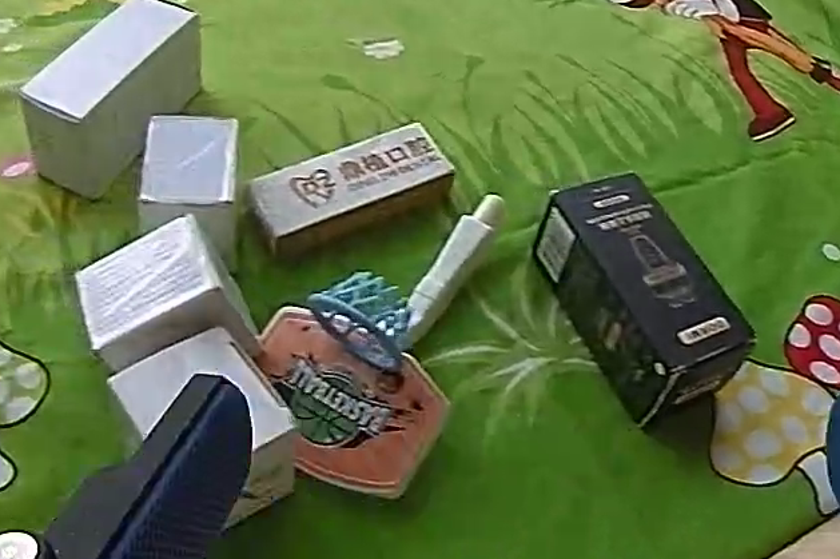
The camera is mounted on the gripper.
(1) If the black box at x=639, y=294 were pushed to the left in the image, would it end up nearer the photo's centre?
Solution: yes
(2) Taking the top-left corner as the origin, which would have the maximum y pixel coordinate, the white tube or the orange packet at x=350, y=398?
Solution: the orange packet
